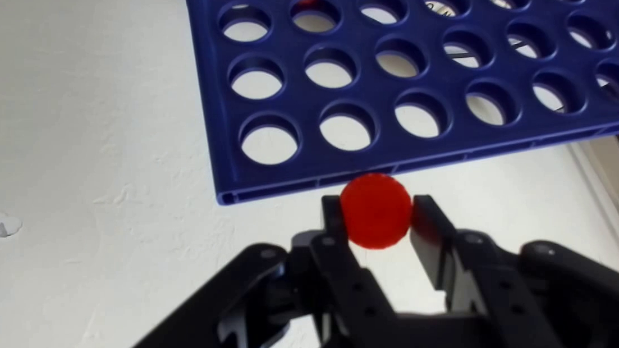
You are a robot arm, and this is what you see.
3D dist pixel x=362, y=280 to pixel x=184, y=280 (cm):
19.0
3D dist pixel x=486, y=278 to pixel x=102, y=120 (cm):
25.0
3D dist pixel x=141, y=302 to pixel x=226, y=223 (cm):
8.1
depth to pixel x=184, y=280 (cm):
26.0
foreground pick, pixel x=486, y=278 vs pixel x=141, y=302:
pixel x=486, y=278
